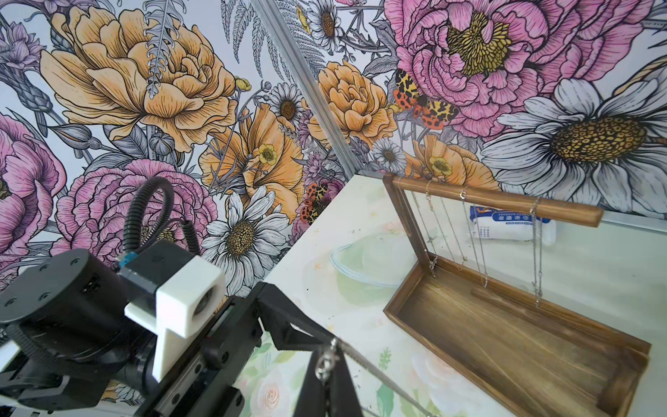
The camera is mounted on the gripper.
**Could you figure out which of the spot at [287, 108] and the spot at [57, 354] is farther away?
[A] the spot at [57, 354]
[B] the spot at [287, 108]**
B

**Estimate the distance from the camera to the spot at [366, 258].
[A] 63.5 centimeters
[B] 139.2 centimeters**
A

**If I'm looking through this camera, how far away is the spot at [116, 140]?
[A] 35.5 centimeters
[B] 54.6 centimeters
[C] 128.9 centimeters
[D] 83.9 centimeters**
B

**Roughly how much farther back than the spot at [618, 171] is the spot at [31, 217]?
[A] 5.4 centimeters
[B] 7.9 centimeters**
B

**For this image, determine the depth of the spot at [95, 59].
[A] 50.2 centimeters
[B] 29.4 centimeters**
A

